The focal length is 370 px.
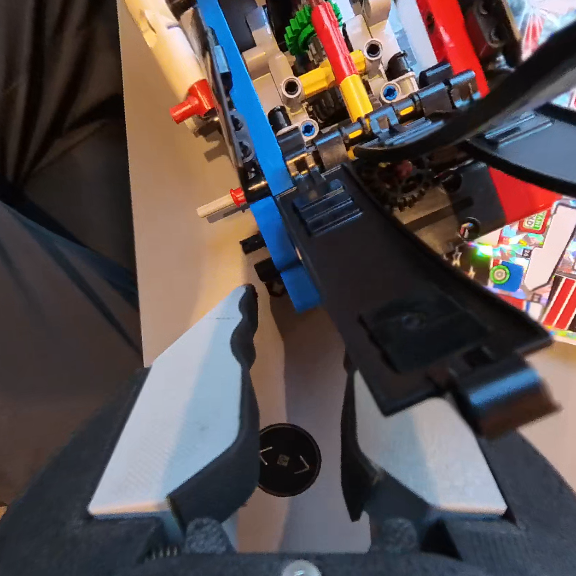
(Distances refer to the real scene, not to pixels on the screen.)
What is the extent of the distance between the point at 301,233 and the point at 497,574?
78 mm

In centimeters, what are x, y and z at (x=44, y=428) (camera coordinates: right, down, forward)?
(-18.7, 11.0, 28.2)

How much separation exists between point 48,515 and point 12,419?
28.6 cm

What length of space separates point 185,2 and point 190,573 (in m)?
0.15

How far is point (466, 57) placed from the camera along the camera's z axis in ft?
0.38

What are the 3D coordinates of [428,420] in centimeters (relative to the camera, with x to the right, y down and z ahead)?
(3.1, 2.9, 7.6)

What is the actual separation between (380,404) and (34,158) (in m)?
0.46

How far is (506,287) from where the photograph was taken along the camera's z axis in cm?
16.2

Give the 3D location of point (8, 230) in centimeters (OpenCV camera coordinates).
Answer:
(-23.1, -4.4, 32.5)

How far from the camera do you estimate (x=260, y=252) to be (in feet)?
0.56

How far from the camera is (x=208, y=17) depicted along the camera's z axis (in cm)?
13.2

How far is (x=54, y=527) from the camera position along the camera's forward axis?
2.24 inches

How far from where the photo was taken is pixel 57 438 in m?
0.28

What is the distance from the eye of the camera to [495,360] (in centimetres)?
5.3

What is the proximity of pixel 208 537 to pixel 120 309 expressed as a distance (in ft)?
0.98

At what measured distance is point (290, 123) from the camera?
0.432ft

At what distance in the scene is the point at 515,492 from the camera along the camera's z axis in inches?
2.38
